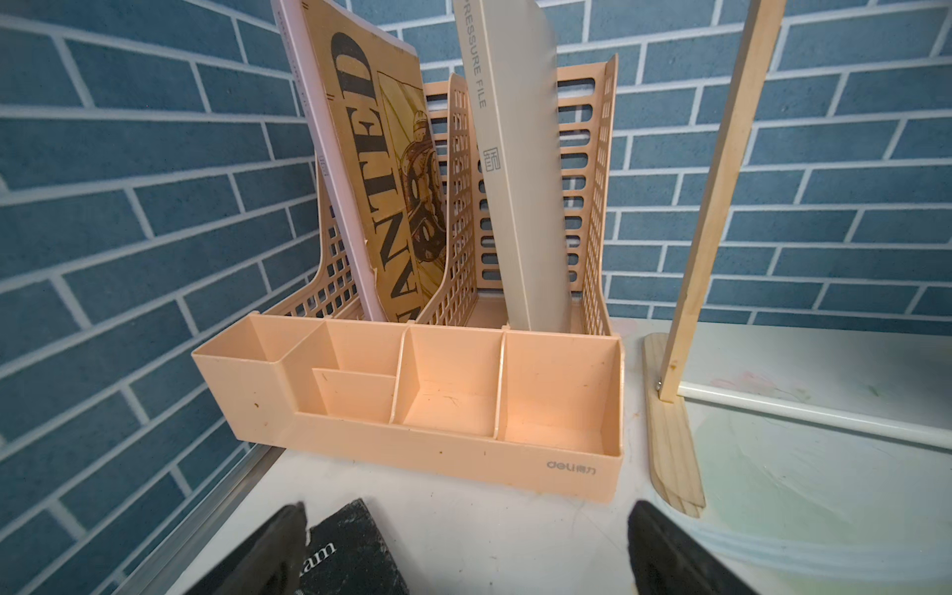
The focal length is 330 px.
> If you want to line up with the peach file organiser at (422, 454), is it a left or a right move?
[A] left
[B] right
[A]
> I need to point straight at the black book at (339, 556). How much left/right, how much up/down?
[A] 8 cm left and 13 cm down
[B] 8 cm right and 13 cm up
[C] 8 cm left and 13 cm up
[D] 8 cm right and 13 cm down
[A]
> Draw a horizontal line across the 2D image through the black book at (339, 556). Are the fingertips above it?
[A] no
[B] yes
[B]
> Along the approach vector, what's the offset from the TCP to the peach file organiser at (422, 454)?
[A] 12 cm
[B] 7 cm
[A]
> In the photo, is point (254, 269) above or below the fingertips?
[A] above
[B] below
[A]
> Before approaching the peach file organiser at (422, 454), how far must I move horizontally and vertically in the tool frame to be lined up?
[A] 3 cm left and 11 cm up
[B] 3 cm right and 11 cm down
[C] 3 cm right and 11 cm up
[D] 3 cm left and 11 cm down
[D]
